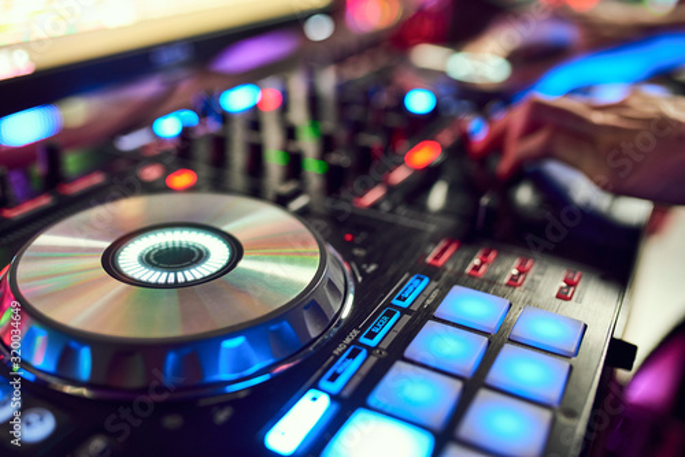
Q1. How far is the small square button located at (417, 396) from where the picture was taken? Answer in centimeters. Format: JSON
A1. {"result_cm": 31.0}

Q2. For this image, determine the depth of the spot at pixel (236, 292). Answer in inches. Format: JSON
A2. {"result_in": 13.4}

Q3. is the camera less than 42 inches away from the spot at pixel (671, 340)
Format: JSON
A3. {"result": true}

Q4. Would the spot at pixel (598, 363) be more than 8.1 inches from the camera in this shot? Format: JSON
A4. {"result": true}

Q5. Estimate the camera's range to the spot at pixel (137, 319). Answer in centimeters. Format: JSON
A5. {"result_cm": 32.1}

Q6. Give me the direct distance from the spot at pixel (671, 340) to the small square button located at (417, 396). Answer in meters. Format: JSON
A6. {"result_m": 0.198}

